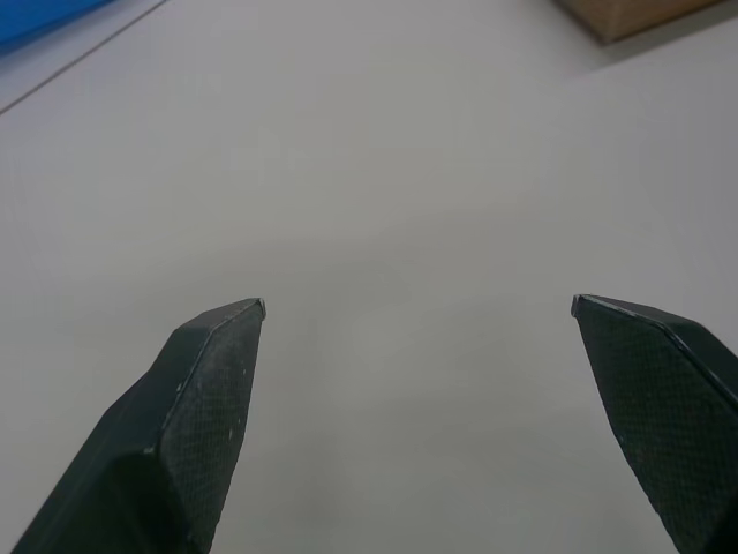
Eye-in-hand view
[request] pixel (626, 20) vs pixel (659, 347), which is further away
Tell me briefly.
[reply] Comparing how far pixel (626, 20) and pixel (659, 347) are from the camera, the farther is pixel (626, 20).
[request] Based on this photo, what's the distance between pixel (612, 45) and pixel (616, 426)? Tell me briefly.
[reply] The distance of pixel (612, 45) from pixel (616, 426) is about 17.1 cm.
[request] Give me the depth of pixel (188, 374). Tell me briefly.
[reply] From where the picture was taken, pixel (188, 374) is about 6.3 cm away.
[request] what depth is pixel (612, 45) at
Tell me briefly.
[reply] Pixel (612, 45) is at a depth of 18.7 cm.
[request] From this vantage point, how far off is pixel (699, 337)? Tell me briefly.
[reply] The camera sees pixel (699, 337) at a depth of 6.9 cm.
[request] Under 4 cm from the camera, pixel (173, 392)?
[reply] no
